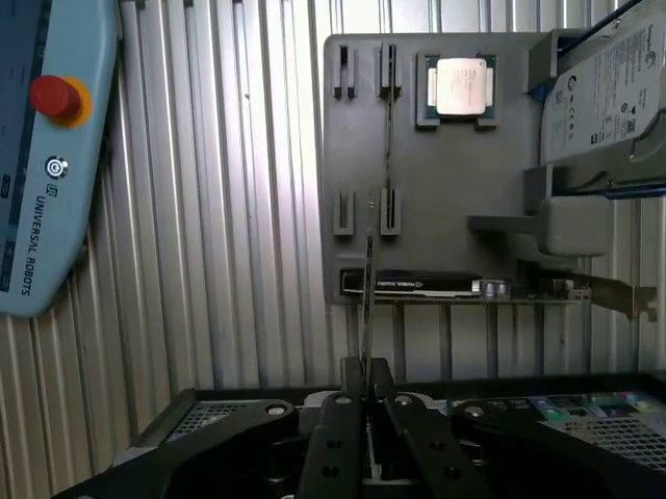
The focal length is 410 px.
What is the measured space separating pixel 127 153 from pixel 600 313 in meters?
0.424

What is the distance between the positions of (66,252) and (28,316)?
0.213ft

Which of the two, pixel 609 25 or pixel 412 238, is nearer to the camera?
pixel 609 25

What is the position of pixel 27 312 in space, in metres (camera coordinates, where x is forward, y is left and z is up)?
(0.325, 0.245, -0.047)

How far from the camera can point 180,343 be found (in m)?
0.357

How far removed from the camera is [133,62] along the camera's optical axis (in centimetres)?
33.7

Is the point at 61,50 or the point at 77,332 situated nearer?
the point at 61,50

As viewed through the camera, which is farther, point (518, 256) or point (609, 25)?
point (518, 256)

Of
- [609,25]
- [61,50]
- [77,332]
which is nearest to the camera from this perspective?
[609,25]

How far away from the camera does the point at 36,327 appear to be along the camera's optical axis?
360mm

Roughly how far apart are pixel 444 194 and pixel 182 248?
0.737 ft

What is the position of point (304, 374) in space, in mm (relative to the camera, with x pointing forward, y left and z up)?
(355, 24, -105)

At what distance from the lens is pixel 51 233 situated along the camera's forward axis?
1.036ft

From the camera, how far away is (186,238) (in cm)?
35.0

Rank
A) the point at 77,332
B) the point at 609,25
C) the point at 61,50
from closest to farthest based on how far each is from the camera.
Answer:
1. the point at 609,25
2. the point at 61,50
3. the point at 77,332

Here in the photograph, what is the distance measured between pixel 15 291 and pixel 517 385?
0.415 m

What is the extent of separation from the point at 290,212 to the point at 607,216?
0.226 m

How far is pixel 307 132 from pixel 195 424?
0.819ft

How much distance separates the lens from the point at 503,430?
0.309ft

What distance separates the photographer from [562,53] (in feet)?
0.947

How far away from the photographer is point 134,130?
13.49 inches

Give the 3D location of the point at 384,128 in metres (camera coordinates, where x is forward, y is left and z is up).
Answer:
(0.327, -0.042, 0.101)

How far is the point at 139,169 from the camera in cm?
34.5
